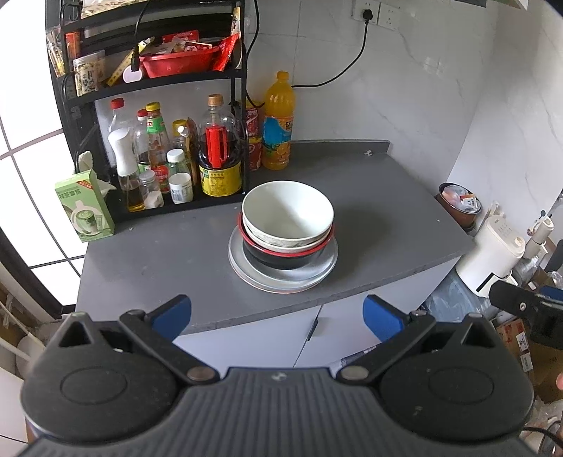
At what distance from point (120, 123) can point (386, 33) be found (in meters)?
0.837

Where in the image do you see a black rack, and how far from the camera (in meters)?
[225, 197], 0.630 meters

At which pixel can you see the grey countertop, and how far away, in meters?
(369,197), 0.721 meters

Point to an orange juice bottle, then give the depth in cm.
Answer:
(278,123), 66.5 cm

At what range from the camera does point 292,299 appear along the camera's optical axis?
1.566 ft

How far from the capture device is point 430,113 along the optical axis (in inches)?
34.67

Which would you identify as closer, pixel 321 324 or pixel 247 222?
pixel 247 222

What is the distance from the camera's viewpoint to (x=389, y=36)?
1.992ft

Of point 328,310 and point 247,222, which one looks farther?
point 328,310

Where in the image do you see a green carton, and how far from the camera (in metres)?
(83,207), 0.458 metres

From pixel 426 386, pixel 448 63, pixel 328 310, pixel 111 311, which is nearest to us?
pixel 426 386

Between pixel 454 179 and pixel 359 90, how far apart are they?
85.7 centimetres

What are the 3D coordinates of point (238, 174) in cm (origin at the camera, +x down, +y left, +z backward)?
(-14.8, 9.8, -61.6)

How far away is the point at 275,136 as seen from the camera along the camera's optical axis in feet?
2.271

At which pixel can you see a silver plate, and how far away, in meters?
(283,278), 0.454 meters

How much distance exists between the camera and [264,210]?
0.502 meters

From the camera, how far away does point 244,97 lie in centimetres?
50.4

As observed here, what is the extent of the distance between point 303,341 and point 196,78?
0.707 meters

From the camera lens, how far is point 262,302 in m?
0.468

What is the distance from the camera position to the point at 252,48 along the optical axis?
0.565m

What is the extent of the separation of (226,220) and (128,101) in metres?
0.428

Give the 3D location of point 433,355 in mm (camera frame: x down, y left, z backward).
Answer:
(35, -45, -60)
